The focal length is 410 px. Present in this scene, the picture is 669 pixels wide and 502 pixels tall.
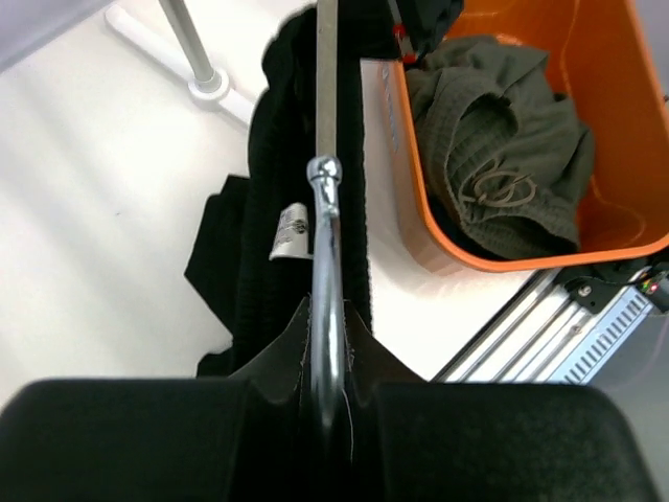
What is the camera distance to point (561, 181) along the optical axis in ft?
1.562

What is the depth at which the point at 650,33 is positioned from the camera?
2.071 feet

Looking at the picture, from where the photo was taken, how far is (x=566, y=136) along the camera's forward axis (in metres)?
0.459

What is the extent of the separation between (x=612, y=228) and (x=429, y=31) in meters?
0.389

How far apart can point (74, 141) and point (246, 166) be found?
23.6cm

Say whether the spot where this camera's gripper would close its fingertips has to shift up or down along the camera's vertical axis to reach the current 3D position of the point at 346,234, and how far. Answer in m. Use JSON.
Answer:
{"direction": "up", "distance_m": 0.027}

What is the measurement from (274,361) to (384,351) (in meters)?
0.025

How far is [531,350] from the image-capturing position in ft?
1.700

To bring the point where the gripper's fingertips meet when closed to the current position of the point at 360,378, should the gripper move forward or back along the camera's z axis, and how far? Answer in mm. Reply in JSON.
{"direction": "back", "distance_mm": 73}

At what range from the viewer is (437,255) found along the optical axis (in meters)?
0.429

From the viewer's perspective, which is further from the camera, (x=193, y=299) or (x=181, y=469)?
(x=193, y=299)

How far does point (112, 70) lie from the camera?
57.3 centimetres

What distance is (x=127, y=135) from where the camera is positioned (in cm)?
55.3

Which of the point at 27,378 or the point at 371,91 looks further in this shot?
the point at 371,91

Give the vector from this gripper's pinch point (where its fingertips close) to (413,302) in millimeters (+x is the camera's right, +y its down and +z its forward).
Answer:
(101, 42, 375)

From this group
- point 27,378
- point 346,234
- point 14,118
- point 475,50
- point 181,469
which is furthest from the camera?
point 14,118

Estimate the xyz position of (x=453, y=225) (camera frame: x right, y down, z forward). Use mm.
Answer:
(128, -32, 446)

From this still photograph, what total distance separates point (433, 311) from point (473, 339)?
0.063 meters

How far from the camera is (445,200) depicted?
0.410 m

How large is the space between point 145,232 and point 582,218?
560mm

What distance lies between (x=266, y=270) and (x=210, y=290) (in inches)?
14.35

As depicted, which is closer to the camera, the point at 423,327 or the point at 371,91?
the point at 423,327

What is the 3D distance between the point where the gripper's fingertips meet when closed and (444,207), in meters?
0.313

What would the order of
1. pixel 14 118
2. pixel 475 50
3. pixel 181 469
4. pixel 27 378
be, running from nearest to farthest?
pixel 181 469
pixel 475 50
pixel 27 378
pixel 14 118

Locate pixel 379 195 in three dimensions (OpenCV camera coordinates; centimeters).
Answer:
(5.9, -8.1, 55.3)

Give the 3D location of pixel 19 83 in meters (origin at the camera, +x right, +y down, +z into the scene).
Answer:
(-0.442, -0.239, 0.563)

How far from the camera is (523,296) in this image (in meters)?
0.535
